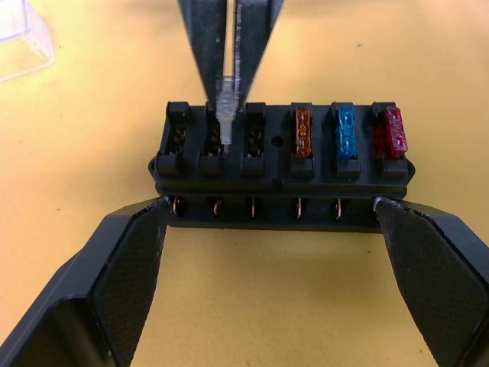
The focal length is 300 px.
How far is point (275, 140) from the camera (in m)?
0.12
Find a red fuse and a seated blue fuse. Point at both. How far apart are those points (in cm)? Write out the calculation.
Red fuse: at (391, 141), depth ≈ 10.3 cm
Seated blue fuse: at (345, 129), depth ≈ 10.8 cm
Difference in the image plane ≈ 1.5 cm
Depth difference = 10.8 - 10.3 = 0.5 cm
Straight-line distance = √(difference in the image plane² + depth difference²) = √(1.5² + 0.5²) = 1.6 cm
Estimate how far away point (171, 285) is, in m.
0.12
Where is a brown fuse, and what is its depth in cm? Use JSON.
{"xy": [302, 114], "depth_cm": 11.1}
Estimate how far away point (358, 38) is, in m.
0.17
